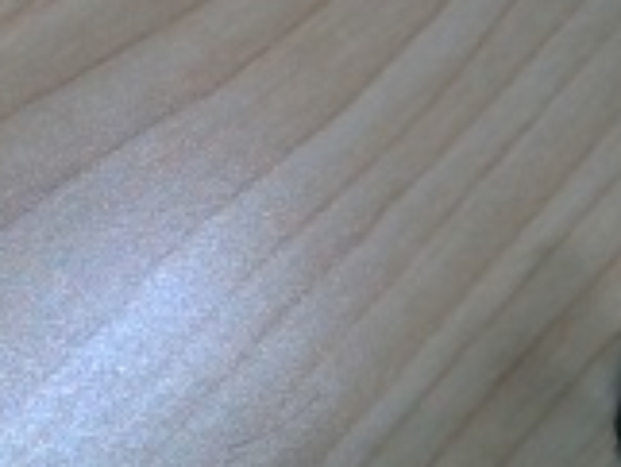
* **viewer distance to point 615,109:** 0.126 m.
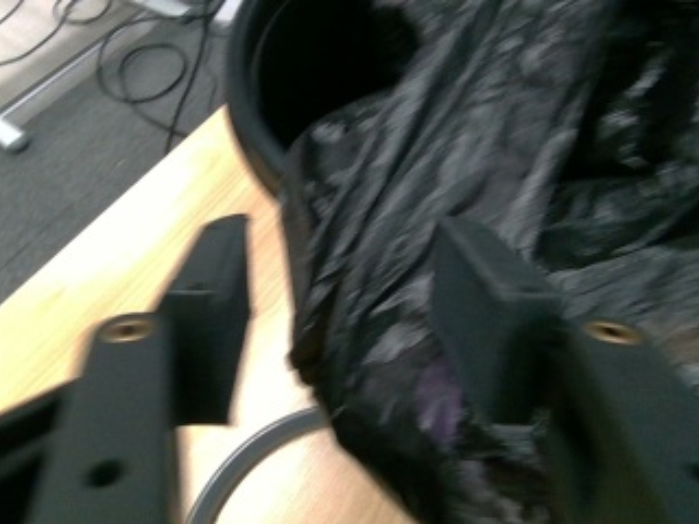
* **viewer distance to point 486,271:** 0.087 m.
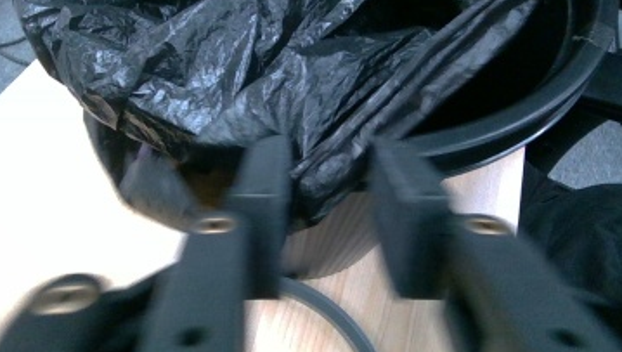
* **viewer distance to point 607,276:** 0.356 m.
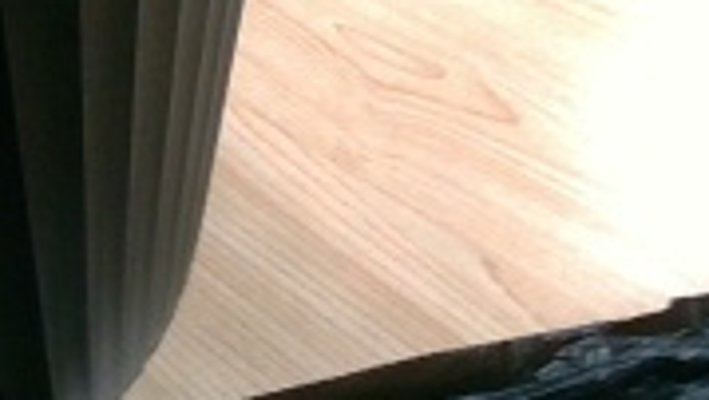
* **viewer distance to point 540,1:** 0.295 m.
